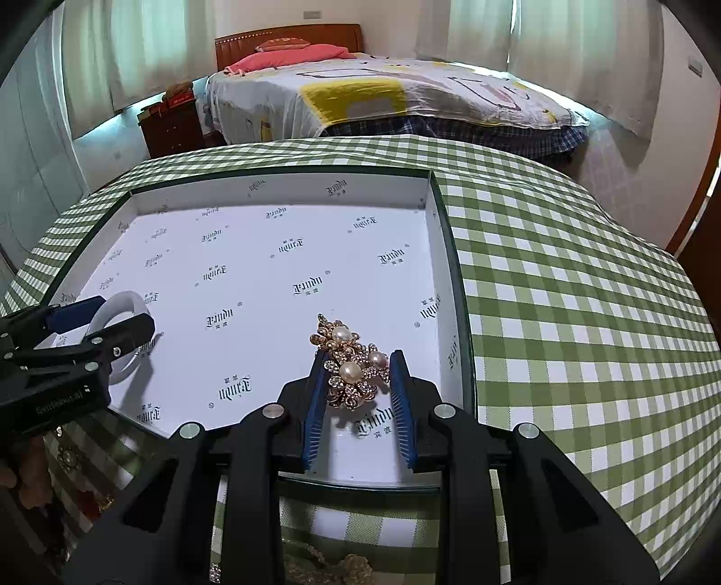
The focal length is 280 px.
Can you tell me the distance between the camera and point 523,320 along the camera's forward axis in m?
0.15

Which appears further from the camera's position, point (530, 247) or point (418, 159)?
point (418, 159)

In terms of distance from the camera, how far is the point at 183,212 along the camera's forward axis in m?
0.23

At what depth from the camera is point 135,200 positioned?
23.1cm

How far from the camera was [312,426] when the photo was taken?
7.3 cm

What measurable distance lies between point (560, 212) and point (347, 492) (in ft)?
1.02

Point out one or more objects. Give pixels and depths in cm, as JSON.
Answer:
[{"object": "shallow white printed cardboard tray", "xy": [280, 252], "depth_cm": 19.0}, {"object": "gold pearl-studded brooch", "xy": [354, 371], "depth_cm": 11.4}]

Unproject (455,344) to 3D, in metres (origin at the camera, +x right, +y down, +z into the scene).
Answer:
(0.043, 0.024, 0.120)

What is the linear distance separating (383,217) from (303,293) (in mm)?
93

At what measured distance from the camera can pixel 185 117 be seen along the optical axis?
1.40 meters

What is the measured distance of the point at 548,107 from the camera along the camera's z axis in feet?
2.59

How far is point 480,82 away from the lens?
74.6cm

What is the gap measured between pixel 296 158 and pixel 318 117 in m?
0.18

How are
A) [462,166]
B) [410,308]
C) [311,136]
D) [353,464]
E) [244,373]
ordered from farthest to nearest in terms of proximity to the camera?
[311,136] → [462,166] → [410,308] → [244,373] → [353,464]

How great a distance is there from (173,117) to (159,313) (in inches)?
82.28

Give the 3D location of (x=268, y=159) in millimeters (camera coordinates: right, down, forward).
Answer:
(-116, -164, 306)

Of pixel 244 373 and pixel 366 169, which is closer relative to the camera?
pixel 244 373

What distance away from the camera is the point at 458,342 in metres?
0.12
